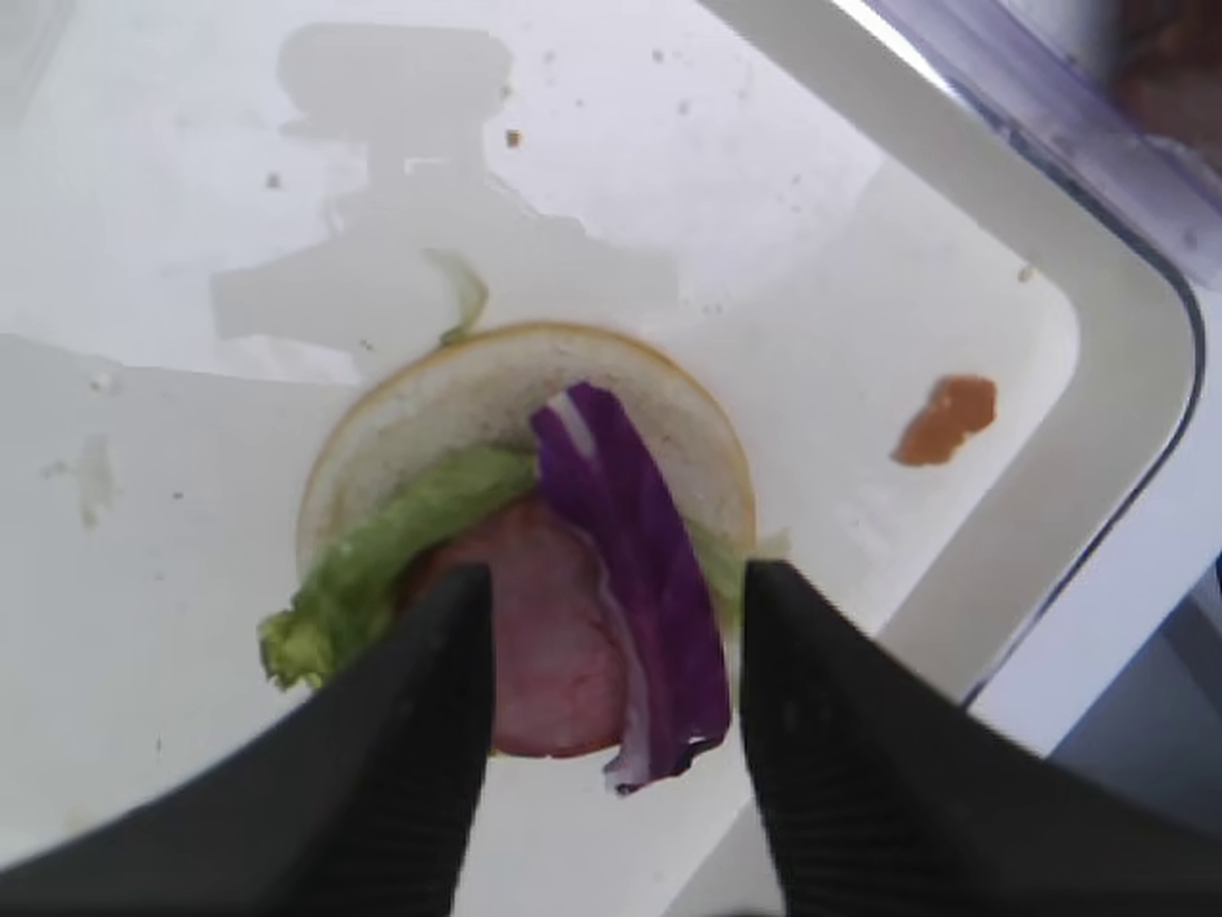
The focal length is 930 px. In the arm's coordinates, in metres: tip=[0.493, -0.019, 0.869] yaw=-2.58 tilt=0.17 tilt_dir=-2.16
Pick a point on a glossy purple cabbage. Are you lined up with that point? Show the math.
Glossy purple cabbage: pixel (600, 478)
Spot straight below the gripper: (580, 507)
Offset right in the image ≈ 0.003 m
Offset up in the image ≈ 0.005 m
Image right, in the arm's axes = (cos(yaw), sin(yaw)) = (cos(-2.58), sin(-2.58)) = (-0.846, -0.533)
Image up, in the arm's axes = (-sin(yaw), cos(yaw)) = (0.533, -0.846)
Move = offset right × image right + offset up × image up = 0.003 × (-0.846, -0.533) + 0.005 × (0.533, -0.846) = (0.000, -0.006) m
New position = tip + move = (0.493, -0.019) + (0.000, -0.006) = (0.493, -0.025) m
Distance to move = √(0.000² + (-0.006)²) = 0.006 m
Lined up (within 0.02 m)? 0.006 < 0.02, so yes
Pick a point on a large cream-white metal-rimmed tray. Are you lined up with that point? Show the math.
Large cream-white metal-rimmed tray: pixel (231, 176)
Spot straight below the gripper: (580, 507)
Offset right in the image ≈ -0.056 m
Offset up in the image ≈ 0.053 m
Image right, in the arm's axes = (cos(yaw), sin(yaw)) = (cos(-2.58), sin(-2.58)) = (-0.846, -0.533)
Image up, in the arm's axes = (-sin(yaw), cos(yaw)) = (0.533, -0.846)
Move = offset right × image right + offset up × image up = -0.056 × (-0.846, -0.533) + 0.053 × (0.533, -0.846) = (0.076, -0.015) m
New position = tip + move = (0.493, -0.019) + (0.076, -0.015) = (0.569, -0.034) m
Distance to move = √(0.076² + (-0.015)²) = 0.077 m
Lined up (within 0.02 m)? 0.077 ≥ 0.02, so no
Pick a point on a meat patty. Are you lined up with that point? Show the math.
Meat patty: pixel (558, 650)
Spot straight below the gripper: (580, 507)
Offset right in the image ≈ -0.004 m
Offset up in the image ≈ -0.029 m
Image right, in the arm's axes = (cos(yaw), sin(yaw)) = (cos(-2.58), sin(-2.58)) = (-0.846, -0.533)
Image up, in the arm's axes = (-sin(yaw), cos(yaw)) = (0.533, -0.846)
Move = offset right × image right + offset up × image up = -0.004 × (-0.846, -0.533) + (-0.029) × (0.533, -0.846) = (-0.012, 0.027) m
New position = tip + move = (0.493, -0.019) + (-0.012, 0.027) = (0.481, 0.008) m
Distance to move = √((-0.012)² + 0.027²) = 0.030 m
Lined up (within 0.02 m)? 0.030 ≥ 0.02, so no
